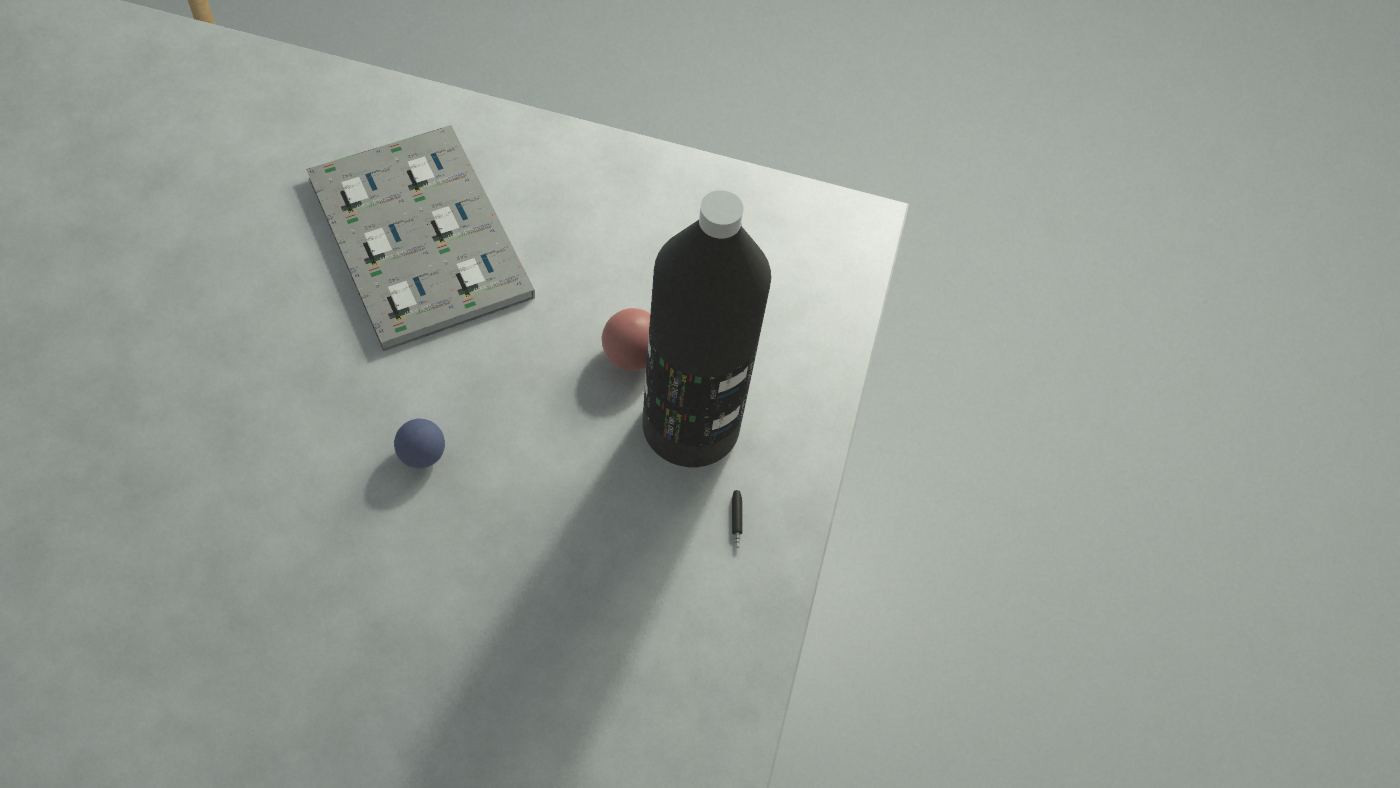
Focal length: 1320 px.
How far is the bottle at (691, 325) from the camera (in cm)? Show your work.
Physical size ~ 8.4 cm
Edges: (650, 317), (758, 339)
Size in the image = sqrt((758 - 650)**2 + (339 - 317)**2) = 110 px
Depth = focal length * physical size / size in the image = 1320 * 8.4 / 110 = 100.8 cm
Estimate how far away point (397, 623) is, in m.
1.071
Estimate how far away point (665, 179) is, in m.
1.323
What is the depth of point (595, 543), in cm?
111.9
